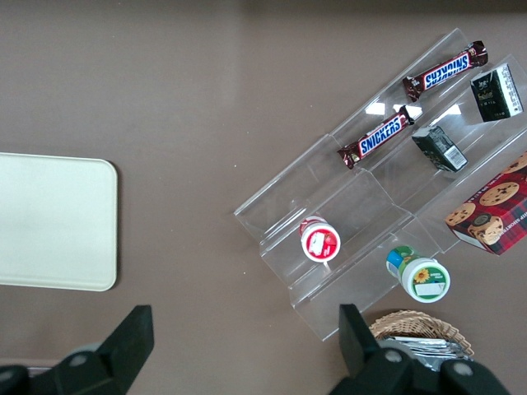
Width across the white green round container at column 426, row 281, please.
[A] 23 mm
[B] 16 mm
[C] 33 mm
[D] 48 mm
D
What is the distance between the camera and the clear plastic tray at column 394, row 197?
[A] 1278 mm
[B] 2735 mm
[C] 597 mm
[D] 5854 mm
C
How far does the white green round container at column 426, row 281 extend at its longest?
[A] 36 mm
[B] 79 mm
B
